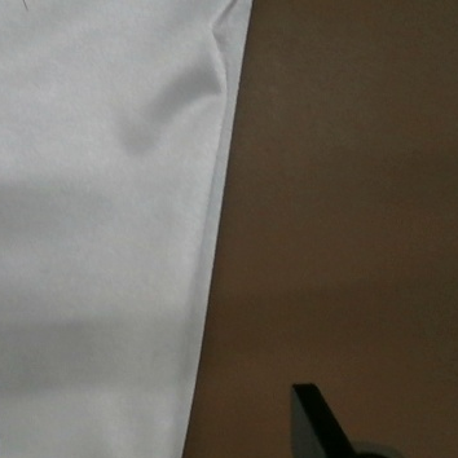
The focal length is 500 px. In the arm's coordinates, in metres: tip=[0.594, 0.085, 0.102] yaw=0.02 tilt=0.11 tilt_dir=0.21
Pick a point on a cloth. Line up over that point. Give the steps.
Cloth: at (0, 76)
Where the gripper would land: (135, 308)
Error right in the image ≈ -0.063 m
Error up in the image ≈ 0.117 m
Image right, in the arm's axes = (cos(yaw), sin(yaw)) = (cos(0.02), sin(0.02)) = (1.000, 0.020)
Image up, in the arm's axes = (-sin(yaw), cos(yaw)) = (-0.020, 1.000)
Move = error right · image right + error up · image up = -0.063 · (1.000, 0.020) + 0.117 · (-0.020, 1.000) = (-0.065, 0.116) m
Target = tip + move = (0.594, 0.085) + (-0.065, 0.116) = (0.529, 0.201) m
Distance to move = √((-0.065)² + 0.116²) = 0.133 m
Lined up before moving (within 0.02 m)? 0.133 ≥ 0.02, so no
